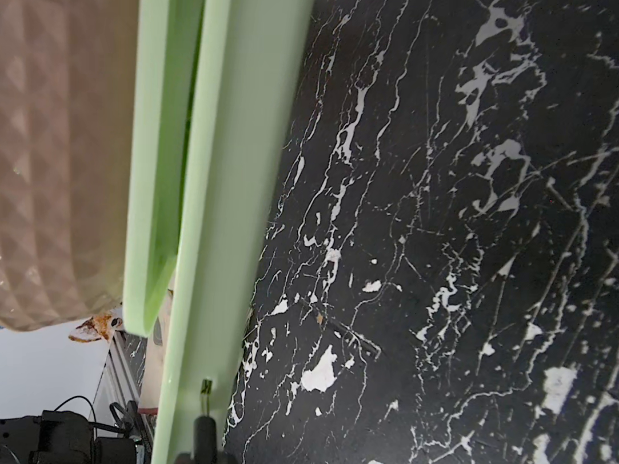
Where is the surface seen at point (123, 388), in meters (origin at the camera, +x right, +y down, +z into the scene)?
(-0.326, 0.259, 0.607)

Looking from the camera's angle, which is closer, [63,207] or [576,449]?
[63,207]

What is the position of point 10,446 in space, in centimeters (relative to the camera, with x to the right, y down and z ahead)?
(-32.9, 22.3, 34.7)

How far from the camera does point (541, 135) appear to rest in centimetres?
24.3

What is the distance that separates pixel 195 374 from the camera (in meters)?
0.094

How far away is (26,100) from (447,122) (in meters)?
0.264

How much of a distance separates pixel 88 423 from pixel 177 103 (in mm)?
519

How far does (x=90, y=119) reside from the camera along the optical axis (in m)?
0.076

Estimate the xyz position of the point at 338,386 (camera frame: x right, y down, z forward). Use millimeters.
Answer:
(18, 105, 287)

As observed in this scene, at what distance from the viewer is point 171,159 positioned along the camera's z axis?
81 mm

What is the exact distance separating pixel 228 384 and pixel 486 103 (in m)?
0.238

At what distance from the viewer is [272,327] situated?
360mm

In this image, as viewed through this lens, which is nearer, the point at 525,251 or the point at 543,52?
the point at 525,251

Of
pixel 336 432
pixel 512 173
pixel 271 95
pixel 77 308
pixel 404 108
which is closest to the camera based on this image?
pixel 271 95

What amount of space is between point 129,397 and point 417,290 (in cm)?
53.2

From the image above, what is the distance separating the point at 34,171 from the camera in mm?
75

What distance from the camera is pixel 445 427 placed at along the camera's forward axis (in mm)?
230

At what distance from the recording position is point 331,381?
29.2 cm

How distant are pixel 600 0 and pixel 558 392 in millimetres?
183

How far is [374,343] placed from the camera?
277mm

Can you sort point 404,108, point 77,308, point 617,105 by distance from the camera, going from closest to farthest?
point 77,308 → point 617,105 → point 404,108

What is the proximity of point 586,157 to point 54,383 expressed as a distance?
2.816ft

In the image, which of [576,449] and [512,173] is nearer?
[576,449]
